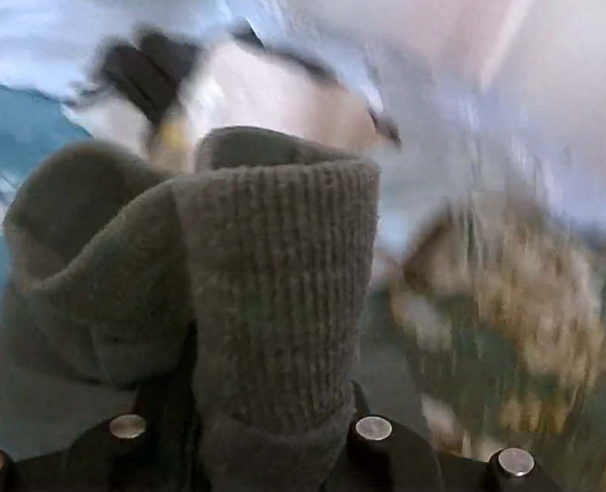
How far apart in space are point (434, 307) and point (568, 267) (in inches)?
16.47

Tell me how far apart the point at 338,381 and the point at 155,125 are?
1.662 ft

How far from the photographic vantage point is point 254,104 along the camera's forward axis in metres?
0.52

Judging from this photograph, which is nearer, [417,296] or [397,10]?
[417,296]

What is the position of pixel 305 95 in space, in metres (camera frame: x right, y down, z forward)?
(0.005, -0.186, 0.565)

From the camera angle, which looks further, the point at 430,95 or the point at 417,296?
the point at 430,95

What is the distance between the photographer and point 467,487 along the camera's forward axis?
0.227 feet

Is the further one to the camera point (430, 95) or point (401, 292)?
point (430, 95)

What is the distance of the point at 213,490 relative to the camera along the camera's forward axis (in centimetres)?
7.3

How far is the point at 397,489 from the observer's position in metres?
0.06

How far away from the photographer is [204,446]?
7.3cm

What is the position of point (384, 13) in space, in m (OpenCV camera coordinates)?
(0.352, -0.930, 1.726)

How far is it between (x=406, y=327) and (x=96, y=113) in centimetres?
41.3

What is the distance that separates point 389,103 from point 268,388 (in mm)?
832

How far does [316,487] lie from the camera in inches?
2.84

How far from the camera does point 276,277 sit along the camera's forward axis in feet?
0.21

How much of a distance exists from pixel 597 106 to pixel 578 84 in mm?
227

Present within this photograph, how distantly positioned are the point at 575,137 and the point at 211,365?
286.9 centimetres

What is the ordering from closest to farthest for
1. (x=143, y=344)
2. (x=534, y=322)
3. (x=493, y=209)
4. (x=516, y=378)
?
(x=143, y=344)
(x=516, y=378)
(x=534, y=322)
(x=493, y=209)

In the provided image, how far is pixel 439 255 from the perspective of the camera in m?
0.49

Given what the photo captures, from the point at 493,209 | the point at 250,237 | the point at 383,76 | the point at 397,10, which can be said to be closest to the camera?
the point at 250,237

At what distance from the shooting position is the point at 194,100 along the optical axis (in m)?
0.46

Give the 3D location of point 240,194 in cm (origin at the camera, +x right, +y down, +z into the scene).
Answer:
(-0.8, -0.7, 6.0)
